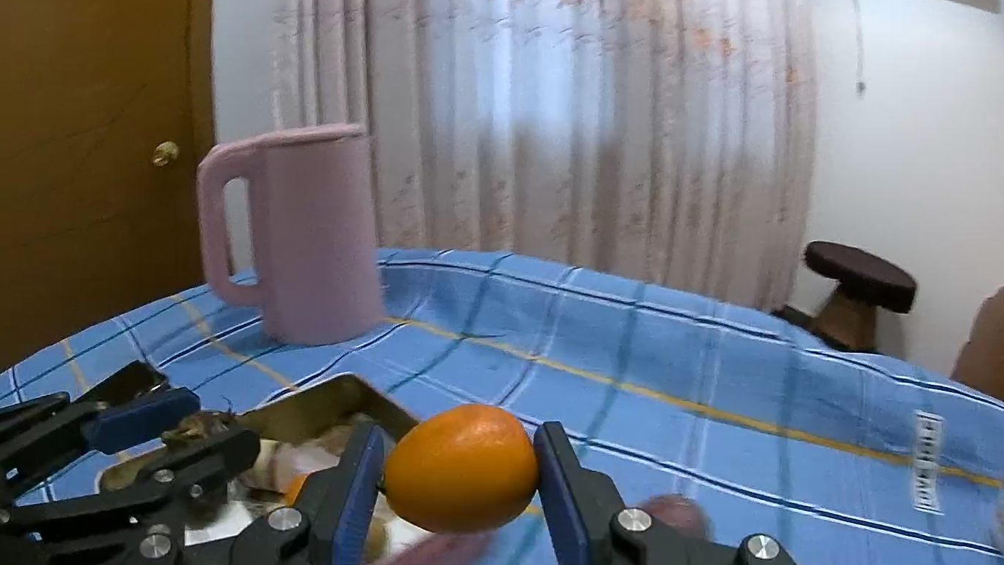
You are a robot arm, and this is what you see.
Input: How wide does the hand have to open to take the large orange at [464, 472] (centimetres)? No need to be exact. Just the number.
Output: 4
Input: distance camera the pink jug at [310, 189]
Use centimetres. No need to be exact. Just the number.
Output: 39
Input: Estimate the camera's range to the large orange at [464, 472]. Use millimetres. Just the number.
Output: 100
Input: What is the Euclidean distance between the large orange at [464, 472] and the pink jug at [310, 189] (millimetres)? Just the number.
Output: 356
